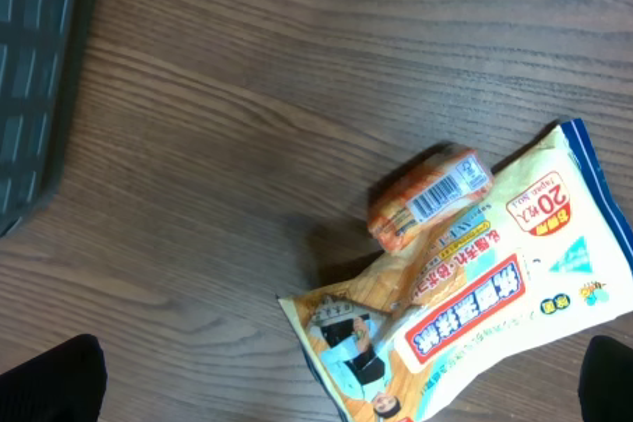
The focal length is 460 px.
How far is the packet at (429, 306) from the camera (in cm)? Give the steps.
Actual span ≈ 21.8 cm
Endpoints: (311, 367), (618, 210)
Span in pixels = sqrt((618 - 311)^2 + (367 - 210)^2) = 345 px
Distance = focal length * actual span / span in pixels = 460 * 21.8 / 345 = 29.1 cm
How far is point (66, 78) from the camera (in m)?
0.29
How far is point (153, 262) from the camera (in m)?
0.33
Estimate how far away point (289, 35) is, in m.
0.29
